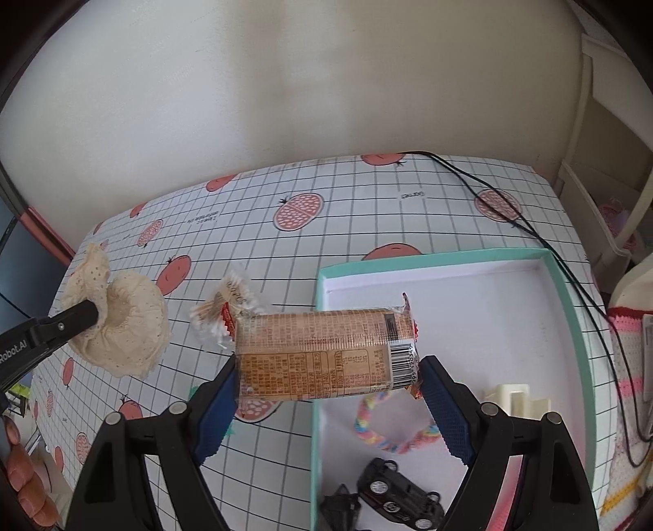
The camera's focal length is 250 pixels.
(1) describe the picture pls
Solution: A black gripper holds a wrapped snack pack over a green-rimmed white tray with a toy car and a beaded bracelet in it, on a white grid cloth with strawberry prints.
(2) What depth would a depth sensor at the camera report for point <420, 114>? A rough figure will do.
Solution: 12 inches
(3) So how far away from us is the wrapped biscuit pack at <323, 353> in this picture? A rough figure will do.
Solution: 4 inches
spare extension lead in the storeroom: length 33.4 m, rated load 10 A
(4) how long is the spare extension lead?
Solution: The spare extension lead is 33.4 m long.
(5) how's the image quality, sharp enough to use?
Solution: Fairly sharp, soft indoor light
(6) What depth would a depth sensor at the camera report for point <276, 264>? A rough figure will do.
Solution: 11 inches
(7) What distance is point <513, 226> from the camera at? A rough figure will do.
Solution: 9 inches
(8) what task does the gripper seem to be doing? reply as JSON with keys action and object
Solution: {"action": "holding between the jaws, likely picking up or placing", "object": "wrapped snack pack"}
